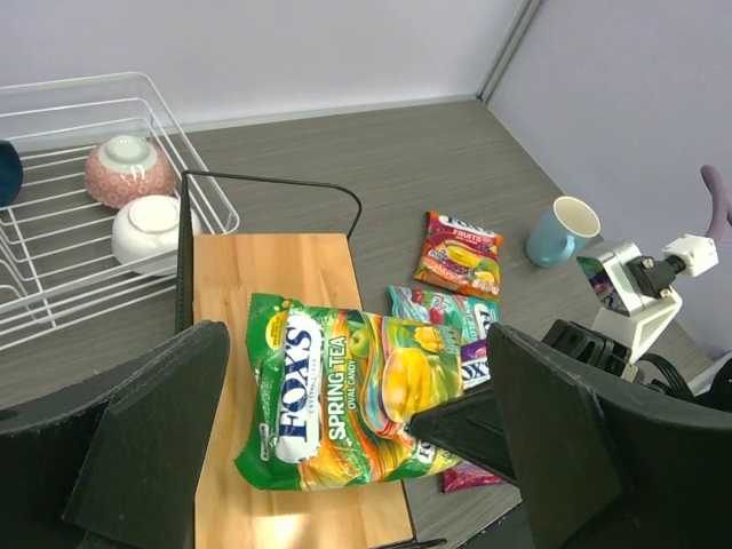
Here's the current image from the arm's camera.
distance camera to pixel [248, 48] (cm)	68.8
distance camera to pixel [587, 42] (cm)	82.5
distance camera to pixel [271, 50] (cm)	71.1
distance camera to pixel [606, 253] (cm)	26.7
distance camera to pixel [341, 476] (cm)	26.6
